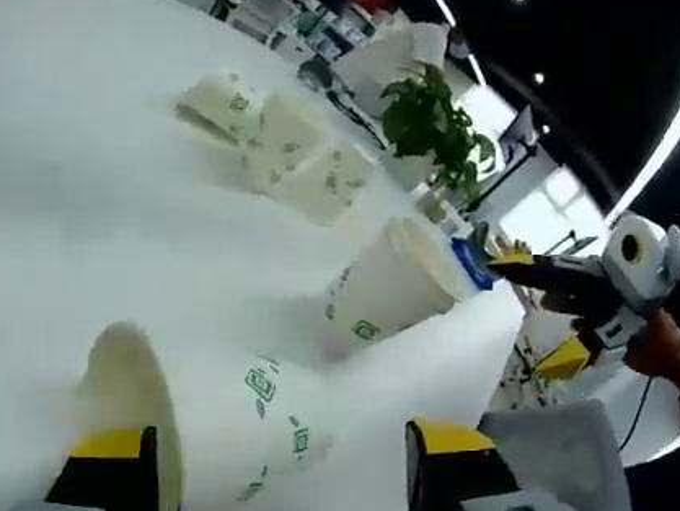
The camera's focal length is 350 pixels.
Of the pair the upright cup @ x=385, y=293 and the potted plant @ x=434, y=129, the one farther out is the potted plant.
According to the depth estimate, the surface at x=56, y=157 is 0.16m from the camera.
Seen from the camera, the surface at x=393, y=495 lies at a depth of 0.20m.
